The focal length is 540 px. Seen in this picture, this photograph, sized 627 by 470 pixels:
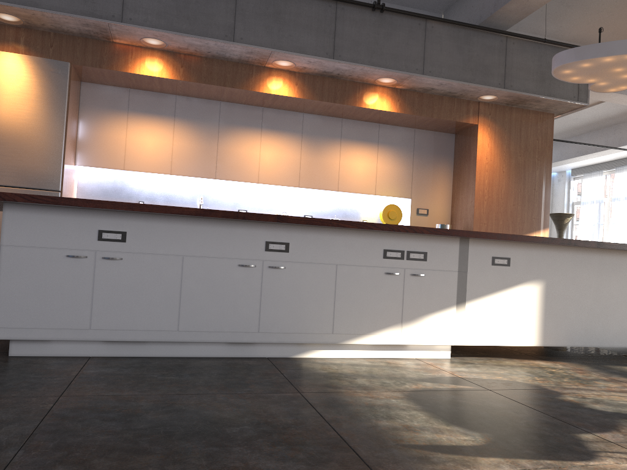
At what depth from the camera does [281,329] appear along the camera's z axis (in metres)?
3.66

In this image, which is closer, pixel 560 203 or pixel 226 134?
pixel 226 134

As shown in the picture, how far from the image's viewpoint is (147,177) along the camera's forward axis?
6.16 metres

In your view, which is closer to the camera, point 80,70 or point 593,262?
point 593,262

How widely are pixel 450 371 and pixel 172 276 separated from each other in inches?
74.8

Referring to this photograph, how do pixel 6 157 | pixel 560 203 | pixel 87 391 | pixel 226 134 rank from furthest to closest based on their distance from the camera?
pixel 560 203
pixel 226 134
pixel 6 157
pixel 87 391

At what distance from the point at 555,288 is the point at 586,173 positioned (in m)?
13.4

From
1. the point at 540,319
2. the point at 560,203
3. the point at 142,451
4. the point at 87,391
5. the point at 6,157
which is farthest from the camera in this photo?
the point at 560,203

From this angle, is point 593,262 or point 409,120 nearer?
point 593,262

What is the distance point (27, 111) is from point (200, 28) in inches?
70.3

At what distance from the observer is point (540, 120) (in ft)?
22.3

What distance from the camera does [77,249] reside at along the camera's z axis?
330cm

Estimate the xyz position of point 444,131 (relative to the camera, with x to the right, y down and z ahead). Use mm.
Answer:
(1389, -1478, 6965)

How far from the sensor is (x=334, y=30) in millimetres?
5499

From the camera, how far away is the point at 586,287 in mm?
4405

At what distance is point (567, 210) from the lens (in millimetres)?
16956

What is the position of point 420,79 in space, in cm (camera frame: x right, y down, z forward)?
(92, -182, 590)

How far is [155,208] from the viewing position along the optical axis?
3.32 m

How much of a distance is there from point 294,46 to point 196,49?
3.20ft

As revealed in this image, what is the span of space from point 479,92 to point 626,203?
10.4m

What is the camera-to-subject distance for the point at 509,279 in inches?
165

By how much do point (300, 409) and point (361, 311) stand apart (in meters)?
1.46

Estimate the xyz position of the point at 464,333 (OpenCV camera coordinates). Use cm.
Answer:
(96, 65, 407)
